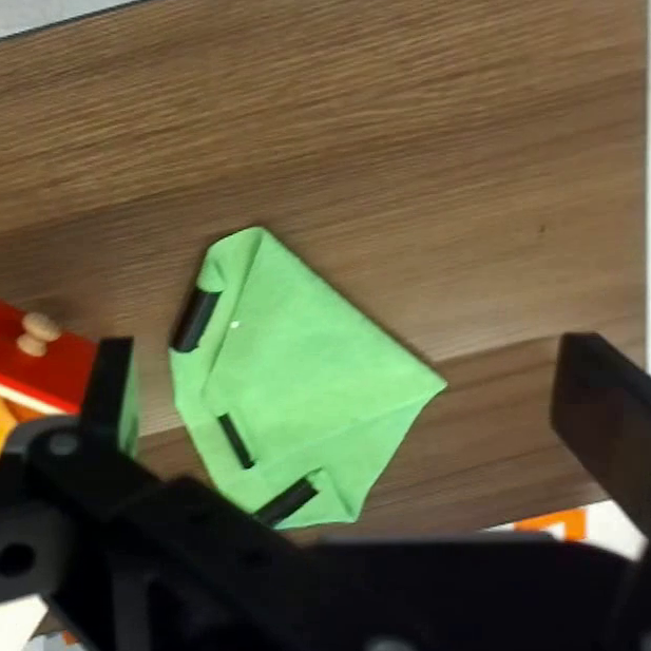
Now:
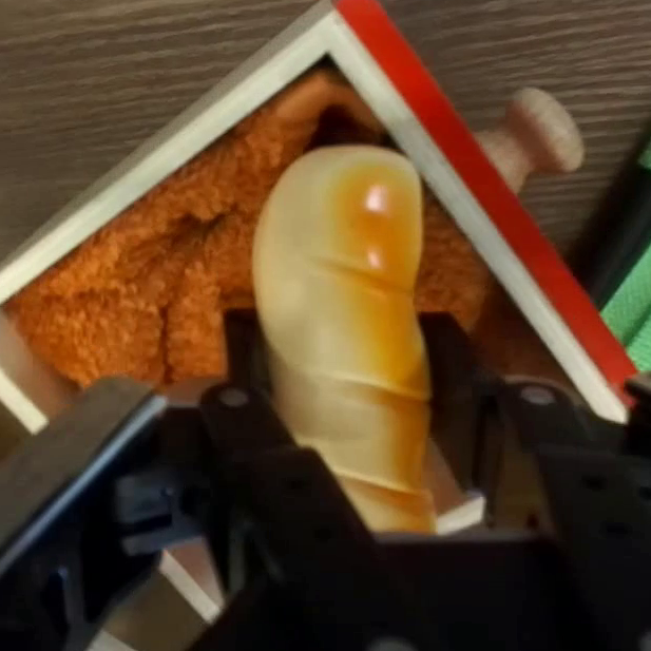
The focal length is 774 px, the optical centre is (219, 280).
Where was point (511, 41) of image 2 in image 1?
[132, 236]
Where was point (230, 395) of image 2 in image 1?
on the gripper
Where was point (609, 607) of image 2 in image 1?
on the gripper
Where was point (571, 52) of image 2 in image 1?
[160, 237]
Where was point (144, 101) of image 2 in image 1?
out of view
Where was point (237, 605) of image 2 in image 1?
on the gripper
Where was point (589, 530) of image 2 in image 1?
on the gripper
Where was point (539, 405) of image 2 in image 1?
on the gripper
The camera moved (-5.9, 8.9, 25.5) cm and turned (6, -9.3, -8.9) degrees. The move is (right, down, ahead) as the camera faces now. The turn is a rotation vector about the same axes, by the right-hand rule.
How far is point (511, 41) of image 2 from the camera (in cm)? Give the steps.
Same point in image 1: (132, 236)
Lens distortion: small
Without the rotation = (132, 236) rotated by (-6, 9.3, 8.9) degrees = (259, 314)
Shift in y = 314 - 41 = 273 px
Pixels from centre = 314 - 280 = 34 px
Depth = (focal length · move down - pixels from centre · move ahead) / shift = (774 · 8.9 - 34 · 25.5) / 273 = (6888.6 - 867) / 273 = 6021.6 / 273 = 22.1 cm
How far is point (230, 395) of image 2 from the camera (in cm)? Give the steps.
Same point in image 1: it moves with the camera, so can't triangulate
Depth ≈ 12.8 cm
